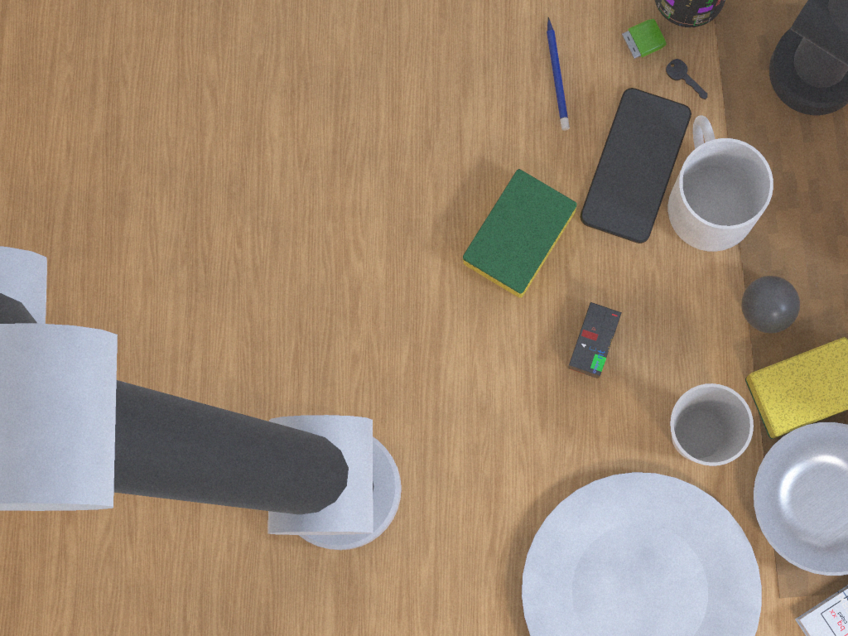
Operator: How far does the camera sit from the plug at (644, 39) in feet? A rough figure will do. Say it as you would aloud.
Robot: six feet
Operator: Estimate the camera's range to the key at (682, 74). (in feet) A rough figure will do. Say it as you would aloud.
Robot: six feet
Operator: What's the distance to the box at (595, 340) from the camera position in feet? A rough figure will do. Say it as you would aloud.
Robot: five feet
Operator: Which is at a greater distance from the camera, the point at (519, 217) or the point at (321, 456)?
Robot: the point at (519, 217)
